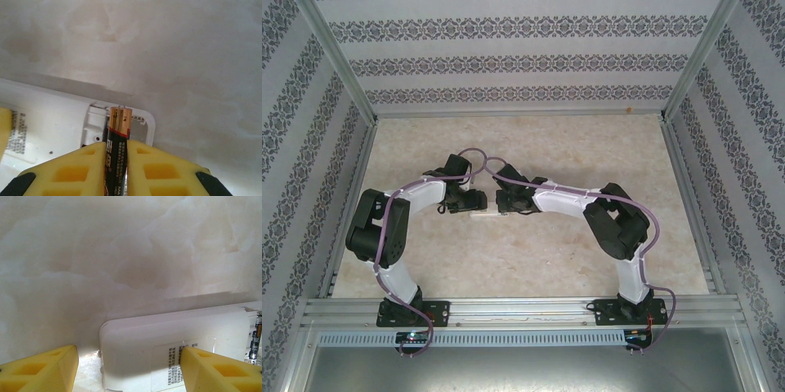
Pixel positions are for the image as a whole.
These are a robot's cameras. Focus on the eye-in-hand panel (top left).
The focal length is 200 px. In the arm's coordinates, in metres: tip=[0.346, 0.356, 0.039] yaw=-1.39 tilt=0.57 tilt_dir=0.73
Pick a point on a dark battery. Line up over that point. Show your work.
Dark battery: pixel (119, 121)
Spot straight below the gripper: (116, 151)
Offset right in the image ≈ 0.004 m
Offset up in the image ≈ 0.015 m
Image right, in the arm's axes = (cos(yaw), sin(yaw)) = (cos(-1.39), sin(-1.39)) = (0.180, -0.984)
Image up, in the arm's axes = (-sin(yaw), cos(yaw)) = (0.984, 0.180)
Move = offset right × image right + offset up × image up = 0.004 × (0.180, -0.984) + 0.015 × (0.984, 0.180) = (0.015, -0.001) m
Target = tip + move = (0.346, 0.356) + (0.015, -0.001) = (0.361, 0.355) m
Length of the move = √(0.015² + (-0.001)²) = 0.015 m
Lined up to begin with (within 0.02 m)? 0.015 < 0.02, so yes
